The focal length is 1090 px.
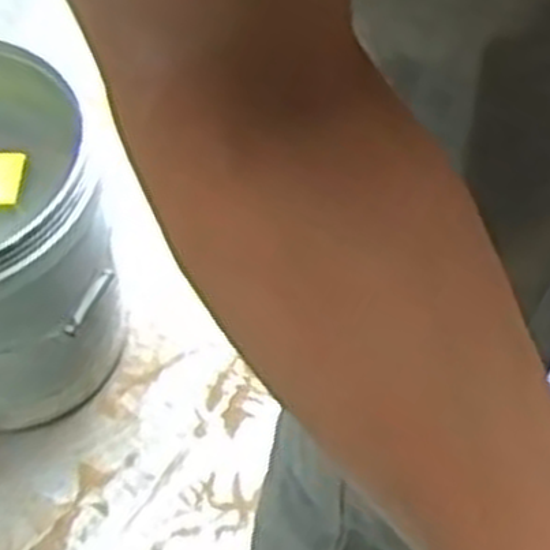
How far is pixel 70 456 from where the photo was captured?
1212 millimetres

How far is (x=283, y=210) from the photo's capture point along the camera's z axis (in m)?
0.30

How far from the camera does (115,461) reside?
1207 millimetres

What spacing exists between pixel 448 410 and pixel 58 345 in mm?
872

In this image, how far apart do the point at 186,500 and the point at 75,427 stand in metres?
0.15

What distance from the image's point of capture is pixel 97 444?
4.000ft

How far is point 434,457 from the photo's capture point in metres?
0.29

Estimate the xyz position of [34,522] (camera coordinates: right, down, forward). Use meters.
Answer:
(-0.248, 0.257, 1.171)

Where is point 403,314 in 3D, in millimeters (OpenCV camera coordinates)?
(36, 11, 301)

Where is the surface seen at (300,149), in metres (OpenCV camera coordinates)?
(0.007, -0.034, 0.298)

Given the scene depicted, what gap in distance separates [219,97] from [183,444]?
96.0 cm

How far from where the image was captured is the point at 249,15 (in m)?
0.27

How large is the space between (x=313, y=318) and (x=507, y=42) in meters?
0.23

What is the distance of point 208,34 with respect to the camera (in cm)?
26.8

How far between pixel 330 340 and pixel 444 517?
0.187 ft

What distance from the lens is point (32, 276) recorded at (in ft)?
3.27

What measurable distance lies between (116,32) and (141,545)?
0.94 meters

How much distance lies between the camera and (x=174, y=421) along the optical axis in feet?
4.03
